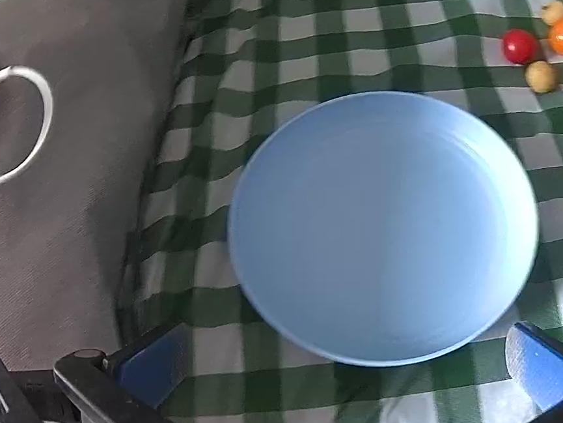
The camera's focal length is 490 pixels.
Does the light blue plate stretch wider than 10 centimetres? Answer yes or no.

yes

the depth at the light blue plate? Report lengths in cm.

31.2 centimetres

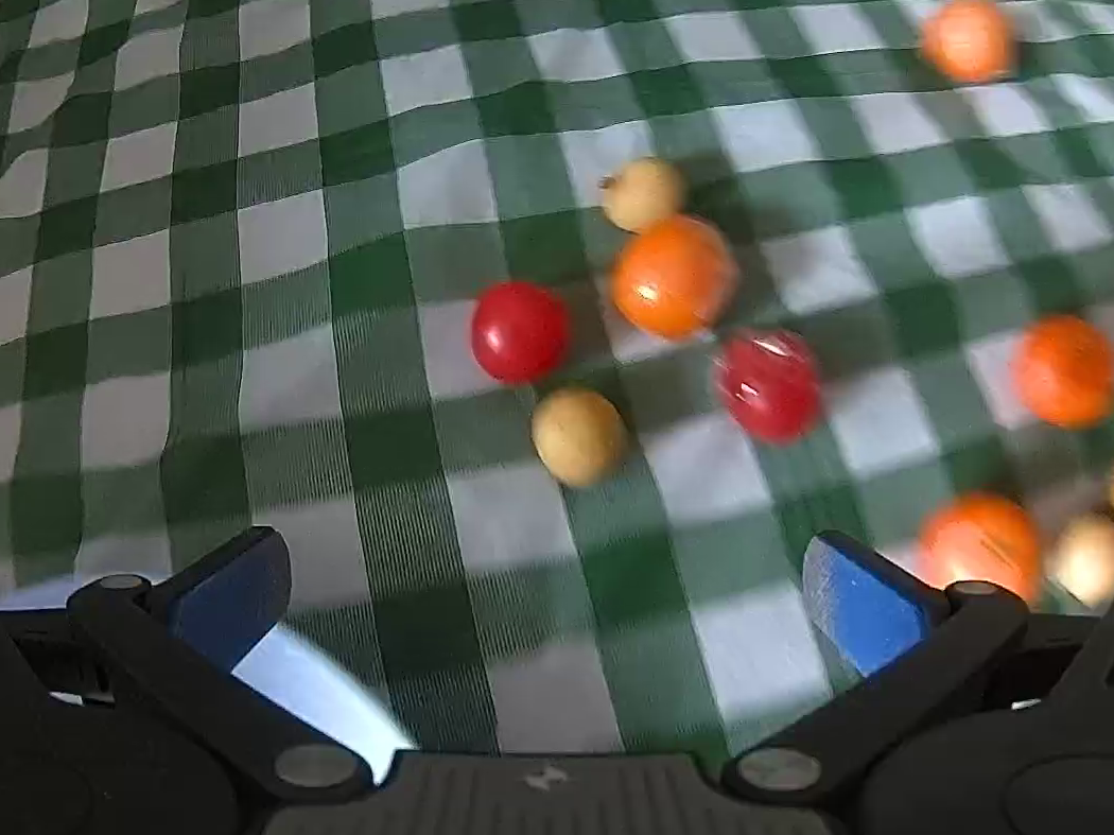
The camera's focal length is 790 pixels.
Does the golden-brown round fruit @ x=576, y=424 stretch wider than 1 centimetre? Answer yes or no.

yes

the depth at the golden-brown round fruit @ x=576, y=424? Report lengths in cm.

21.5 centimetres

